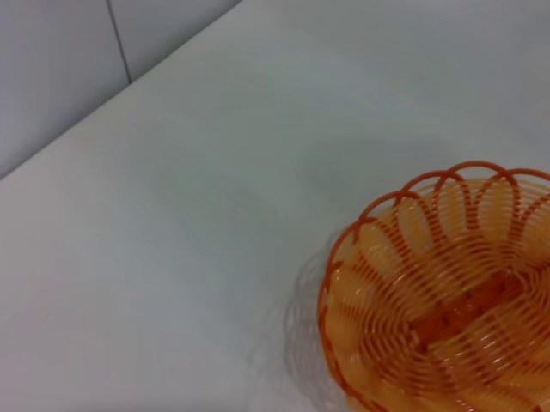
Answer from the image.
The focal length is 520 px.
How much distance separates the camera from the spot at pixel (539, 308)? A rough figure will do. Tell me briefly. -> The camera is 29 centimetres from the spot at pixel (539, 308).
Estimate how far from the lens the spot at pixel (268, 235) is. A rough figure will do. Tell me briefly. -> Close to 33 centimetres.
In this picture, how far from the camera is the spot at pixel (522, 337)? A rough figure will do. Tell me briefly. -> Somewhere near 28 centimetres.
Judging by depth only, is the spot at pixel (112, 19) nearer to the viewer than the spot at pixel (443, 15)? True or false? -> true
how far between the spot at pixel (443, 15) and the spot at pixel (539, 308)
A rough figure will do. Tell me briefly. -> I'd say 27 centimetres.
Distance of the spot at pixel (296, 148) from the lens? A rough figure will do. Tell me briefly. -> About 36 centimetres.
